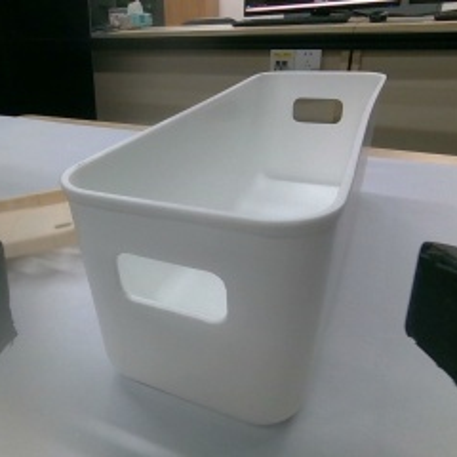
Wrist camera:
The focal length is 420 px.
How broad is the white bin @ (229, 244)?
about 9.0 cm
